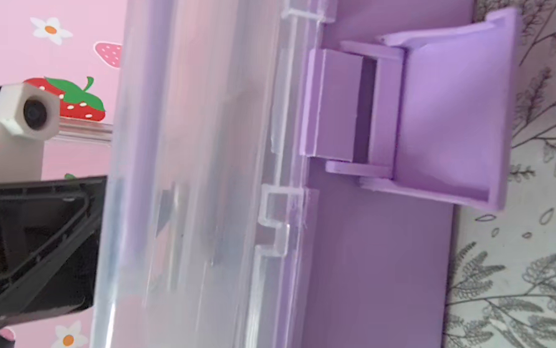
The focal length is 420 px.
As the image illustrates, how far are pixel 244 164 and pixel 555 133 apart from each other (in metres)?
0.097

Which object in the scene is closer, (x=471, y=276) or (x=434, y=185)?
(x=434, y=185)

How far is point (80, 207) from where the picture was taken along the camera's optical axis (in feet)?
0.766

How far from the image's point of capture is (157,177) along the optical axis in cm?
12.3

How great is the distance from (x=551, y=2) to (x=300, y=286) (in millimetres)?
117

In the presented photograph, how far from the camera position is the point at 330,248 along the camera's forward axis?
0.445ft

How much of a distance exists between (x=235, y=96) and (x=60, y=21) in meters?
0.697

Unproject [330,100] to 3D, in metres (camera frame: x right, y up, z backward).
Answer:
(0.015, 0.020, -0.123)

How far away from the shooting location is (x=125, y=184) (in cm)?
12.3

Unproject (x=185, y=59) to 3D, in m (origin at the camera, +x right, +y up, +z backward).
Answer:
(-0.027, 0.032, -0.122)

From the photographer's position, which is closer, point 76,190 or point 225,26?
point 225,26

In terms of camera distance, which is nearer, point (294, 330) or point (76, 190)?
point (294, 330)

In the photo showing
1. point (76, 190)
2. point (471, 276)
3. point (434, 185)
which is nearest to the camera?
point (434, 185)

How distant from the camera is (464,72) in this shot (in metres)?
0.115

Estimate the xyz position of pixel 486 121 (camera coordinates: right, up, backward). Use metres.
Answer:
(0.055, 0.013, -0.109)

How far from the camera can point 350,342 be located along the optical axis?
14.3cm

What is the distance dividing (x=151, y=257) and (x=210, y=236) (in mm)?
18

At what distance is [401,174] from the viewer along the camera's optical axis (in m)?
0.131

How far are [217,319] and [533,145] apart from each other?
113mm

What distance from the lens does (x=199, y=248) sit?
125 millimetres

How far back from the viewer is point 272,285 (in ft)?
0.412

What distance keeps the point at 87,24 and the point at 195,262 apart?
696 millimetres

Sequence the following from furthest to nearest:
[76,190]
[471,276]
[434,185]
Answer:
[76,190]
[471,276]
[434,185]
